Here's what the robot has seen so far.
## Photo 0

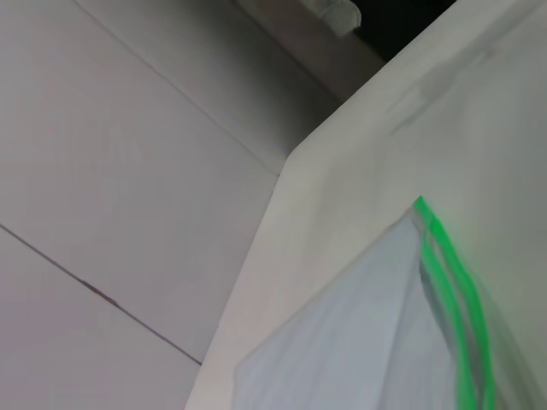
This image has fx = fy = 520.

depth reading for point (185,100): 802mm.
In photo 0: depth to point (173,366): 586mm.
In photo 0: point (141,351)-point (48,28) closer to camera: Point (141,351).
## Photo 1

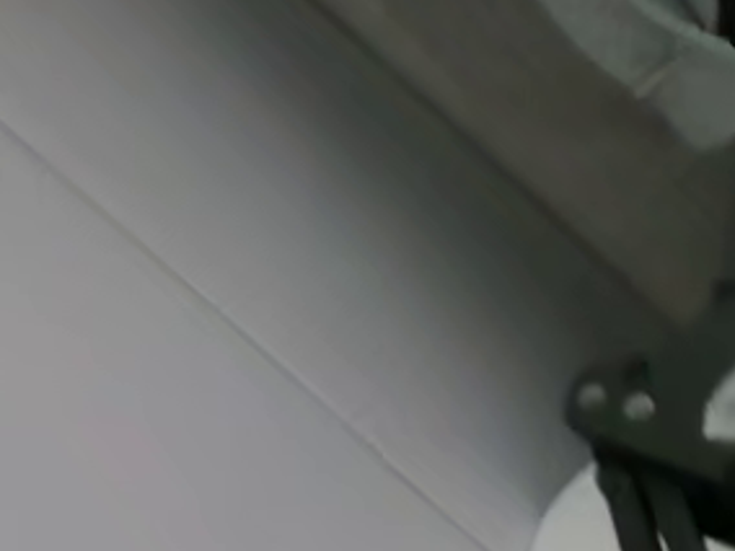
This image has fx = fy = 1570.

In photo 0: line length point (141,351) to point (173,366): 41mm.
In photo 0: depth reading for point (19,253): 531mm.
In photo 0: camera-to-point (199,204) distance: 720mm.
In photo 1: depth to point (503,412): 893mm.
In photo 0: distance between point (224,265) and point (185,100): 273mm.
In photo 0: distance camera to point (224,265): 696mm.
